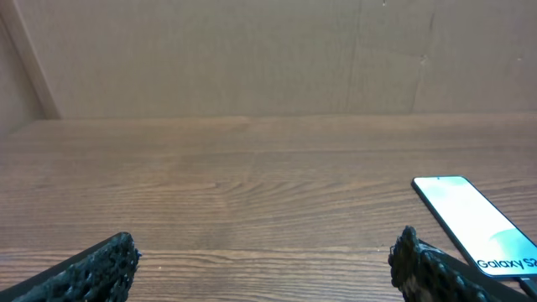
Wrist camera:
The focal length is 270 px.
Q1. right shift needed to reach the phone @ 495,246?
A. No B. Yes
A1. B

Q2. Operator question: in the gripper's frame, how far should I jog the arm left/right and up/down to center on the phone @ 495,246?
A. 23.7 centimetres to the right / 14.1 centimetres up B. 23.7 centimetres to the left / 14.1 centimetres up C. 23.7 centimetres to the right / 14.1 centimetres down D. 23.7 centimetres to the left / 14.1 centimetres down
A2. C

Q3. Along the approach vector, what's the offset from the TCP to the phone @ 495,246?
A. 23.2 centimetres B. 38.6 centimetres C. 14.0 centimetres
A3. C

